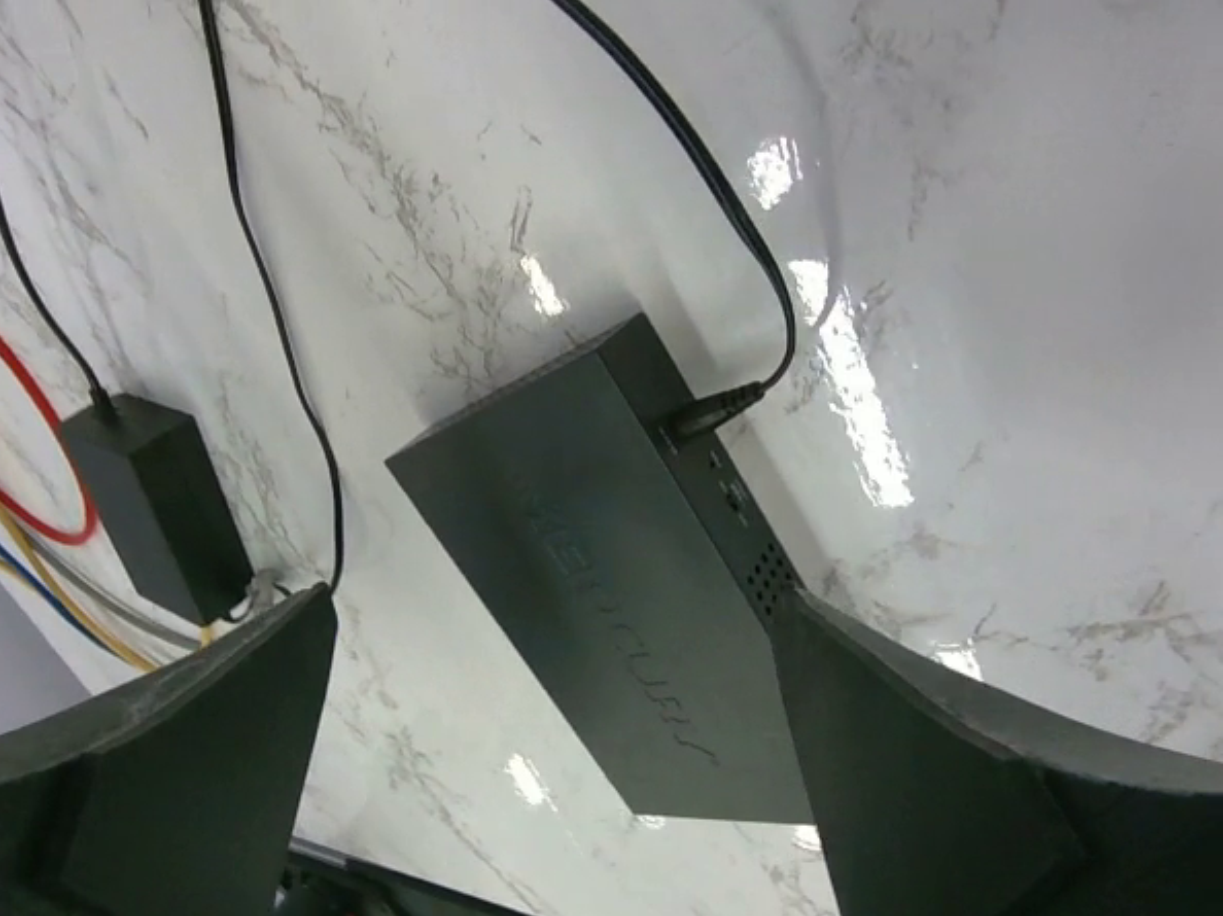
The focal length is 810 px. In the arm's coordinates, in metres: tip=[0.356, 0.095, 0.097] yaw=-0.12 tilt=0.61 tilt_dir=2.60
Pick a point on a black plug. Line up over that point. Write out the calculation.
Black plug: at (713, 406)
Going straight down, the gripper lands at: (706, 435)
Gap right in the picture ≈ 0.000 m
Gap up in the picture ≈ 0.008 m
Picture right, in the arm's axes = (cos(yaw), sin(yaw)) = (cos(-0.12), sin(-0.12)) = (0.993, -0.120)
Picture up, in the arm's axes = (-sin(yaw), cos(yaw)) = (0.120, 0.993)
Move = gap right × picture right + gap up × picture up = 0.000 × (0.993, -0.120) + 0.008 × (0.120, 0.993) = (0.001, 0.008) m
Goal = tip + move = (0.356, 0.095) + (0.001, 0.008) = (0.357, 0.103) m
Length of the move = √(0.001² + 0.008²) = 0.008 m
Lined up before the move (within 0.02 m)? 0.008 < 0.02, so yes
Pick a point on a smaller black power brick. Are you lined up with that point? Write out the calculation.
Smaller black power brick: at (159, 503)
Going straight down, the gripper lands at: (706, 435)
Gap right in the picture ≈ -0.247 m
Gap up in the picture ≈ -0.109 m
Picture right, in the arm's axes = (cos(yaw), sin(yaw)) = (cos(-0.12), sin(-0.12)) = (0.993, -0.120)
Picture up, in the arm's axes = (-sin(yaw), cos(yaw)) = (0.120, 0.993)
Move = gap right × picture right + gap up × picture up = -0.247 × (0.993, -0.120) + (-0.109) × (0.120, 0.993) = (-0.258, -0.079) m
Goal = tip + move = (0.356, 0.095) + (-0.258, -0.079) = (0.098, 0.016) m
Length of the move = √((-0.258)² + (-0.079)²) = 0.270 m
Lined up (within 0.02 m)? 0.270 ≥ 0.02, so no
